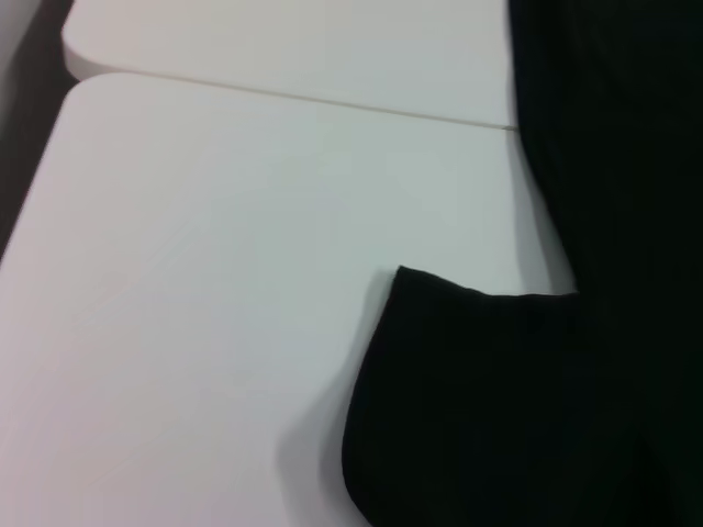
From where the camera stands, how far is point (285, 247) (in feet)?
0.98

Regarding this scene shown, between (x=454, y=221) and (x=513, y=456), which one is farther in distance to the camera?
(x=454, y=221)

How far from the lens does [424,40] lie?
1.433 feet

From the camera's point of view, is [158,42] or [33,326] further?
[158,42]

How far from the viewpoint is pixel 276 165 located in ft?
1.09

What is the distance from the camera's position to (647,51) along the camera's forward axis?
0.48 meters

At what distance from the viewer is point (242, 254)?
29.2 centimetres

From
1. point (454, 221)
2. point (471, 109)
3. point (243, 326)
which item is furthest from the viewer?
point (471, 109)

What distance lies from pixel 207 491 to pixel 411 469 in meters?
0.07

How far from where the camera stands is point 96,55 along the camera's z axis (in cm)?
35.4

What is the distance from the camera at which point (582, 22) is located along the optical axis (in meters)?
0.49

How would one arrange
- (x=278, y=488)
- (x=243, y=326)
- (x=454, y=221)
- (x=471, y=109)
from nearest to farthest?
(x=278, y=488) < (x=243, y=326) < (x=454, y=221) < (x=471, y=109)

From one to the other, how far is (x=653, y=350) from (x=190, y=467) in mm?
210

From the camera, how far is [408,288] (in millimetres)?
299

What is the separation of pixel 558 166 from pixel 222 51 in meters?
0.20

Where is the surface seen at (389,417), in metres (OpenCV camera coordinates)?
(0.017, 0.058, 0.256)

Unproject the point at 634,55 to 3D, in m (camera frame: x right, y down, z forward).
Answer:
(0.203, -0.149, 0.473)

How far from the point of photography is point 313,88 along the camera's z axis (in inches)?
14.92

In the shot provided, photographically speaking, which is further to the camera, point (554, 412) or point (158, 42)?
point (158, 42)

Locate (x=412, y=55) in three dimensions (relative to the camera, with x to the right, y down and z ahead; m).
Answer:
(0.043, -0.133, 0.422)

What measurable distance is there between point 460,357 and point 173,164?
16.1 centimetres

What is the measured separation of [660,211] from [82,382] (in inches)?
12.10
